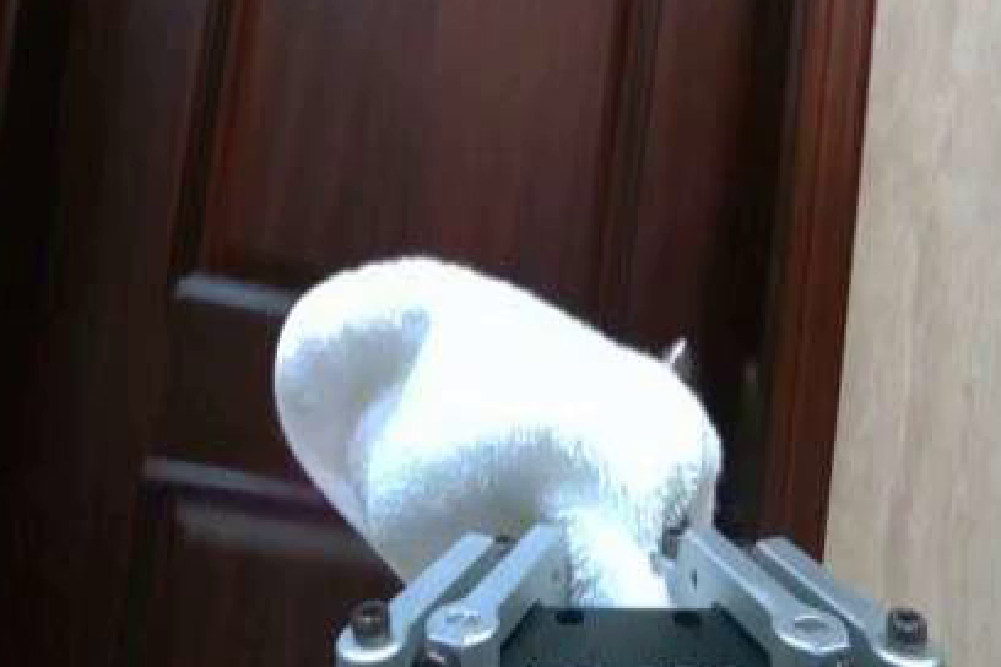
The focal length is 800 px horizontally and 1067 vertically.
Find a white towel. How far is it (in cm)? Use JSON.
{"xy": [447, 405], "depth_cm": 19.2}
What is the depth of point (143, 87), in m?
0.759
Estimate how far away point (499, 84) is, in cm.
81.8
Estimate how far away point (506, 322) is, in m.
0.201
